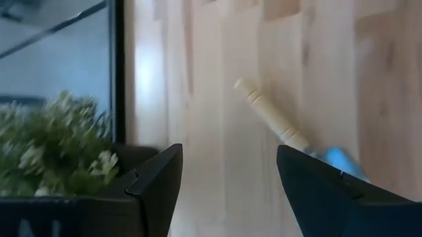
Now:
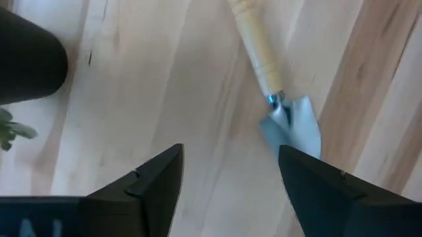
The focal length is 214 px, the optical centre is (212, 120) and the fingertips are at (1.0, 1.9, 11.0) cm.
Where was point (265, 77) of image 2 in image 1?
[290, 139]
